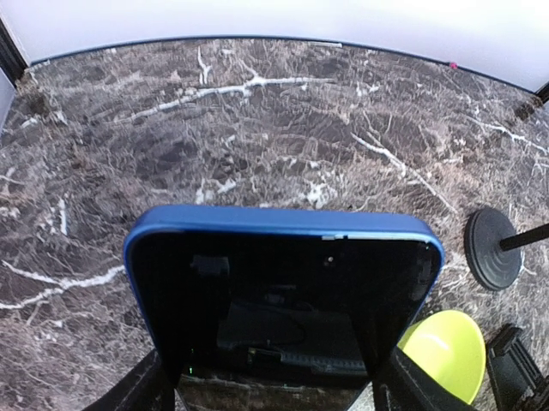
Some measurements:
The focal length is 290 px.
which farther the spot at pixel <370, 254> or the spot at pixel <90, 158>	spot at pixel <90, 158>
range to the spot at pixel <392, 84> (mm)	381
straight-line distance the spot at pixel <90, 158> to the spot at pixel <421, 276> (mm)	322
the spot at pixel <421, 276> vs the spot at pixel <109, 219> nearer camera	spot at pixel <421, 276>
